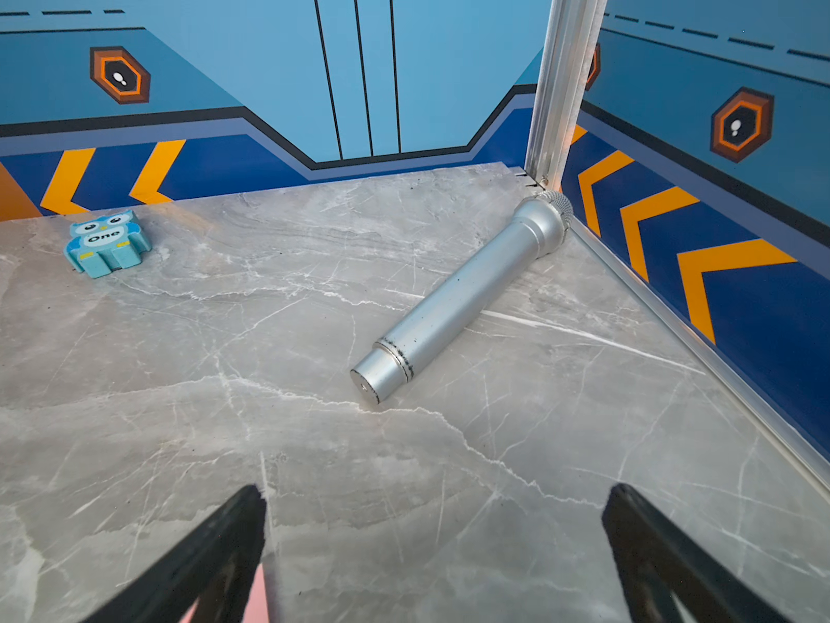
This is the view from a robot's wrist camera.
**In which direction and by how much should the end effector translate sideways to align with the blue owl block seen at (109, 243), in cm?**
left 28.3

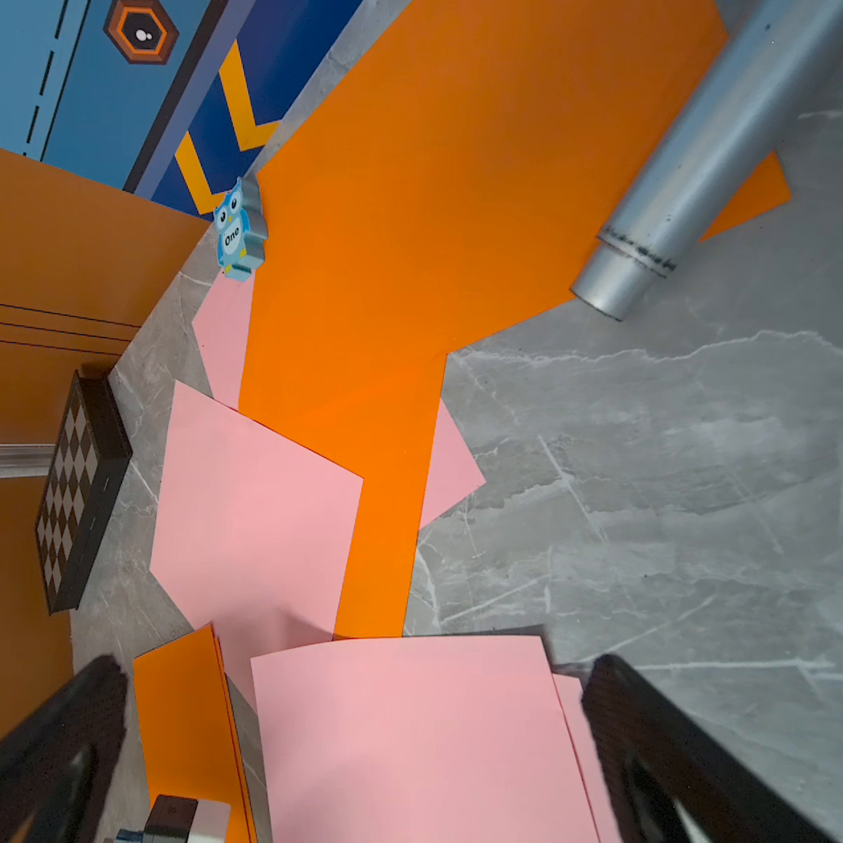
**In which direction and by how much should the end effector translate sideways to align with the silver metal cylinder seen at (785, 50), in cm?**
right 13.4

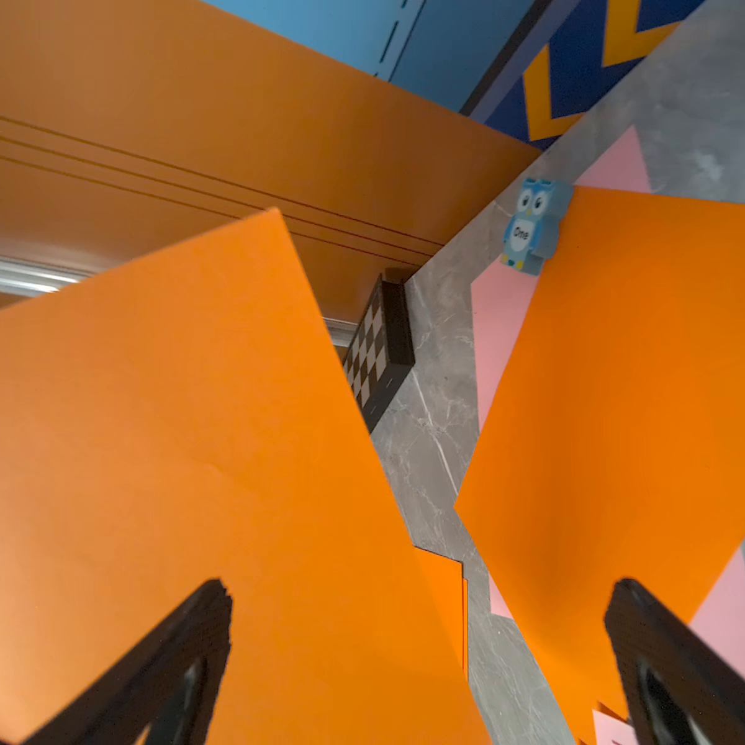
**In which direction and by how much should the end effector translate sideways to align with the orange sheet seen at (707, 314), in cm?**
right 15.1

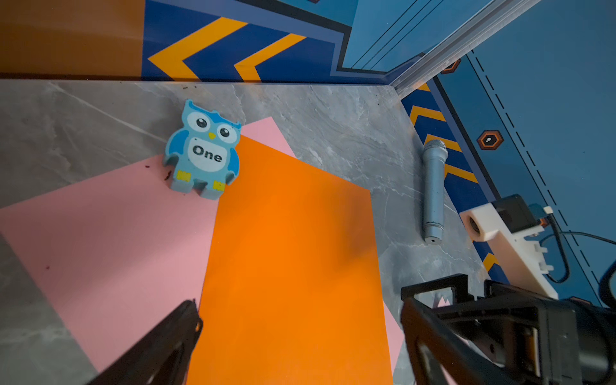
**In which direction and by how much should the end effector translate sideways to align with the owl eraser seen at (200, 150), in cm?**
left 7.8

